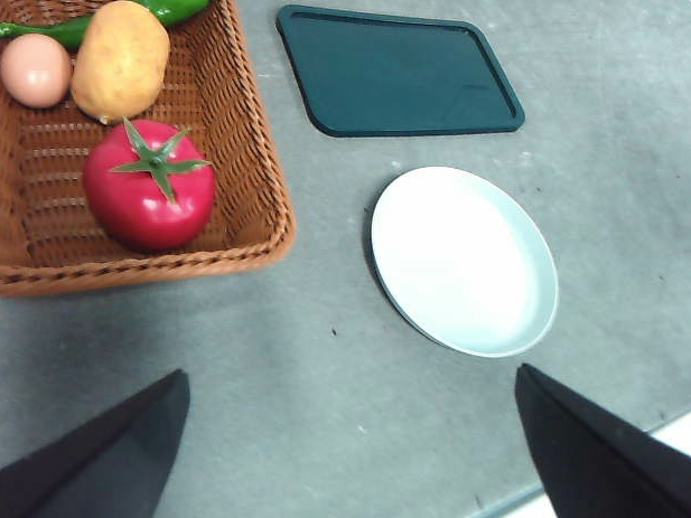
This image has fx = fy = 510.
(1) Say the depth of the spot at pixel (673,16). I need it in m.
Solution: Maybe 0.90 metres.
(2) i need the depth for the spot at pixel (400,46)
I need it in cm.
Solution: It's about 58 centimetres away.
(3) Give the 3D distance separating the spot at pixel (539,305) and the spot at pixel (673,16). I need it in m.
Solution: 0.76 metres or so.
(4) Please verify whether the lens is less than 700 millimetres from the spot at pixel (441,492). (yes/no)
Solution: Yes
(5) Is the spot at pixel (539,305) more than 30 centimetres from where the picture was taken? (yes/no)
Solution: Yes
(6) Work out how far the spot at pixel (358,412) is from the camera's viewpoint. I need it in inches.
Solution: Roughly 15 inches.
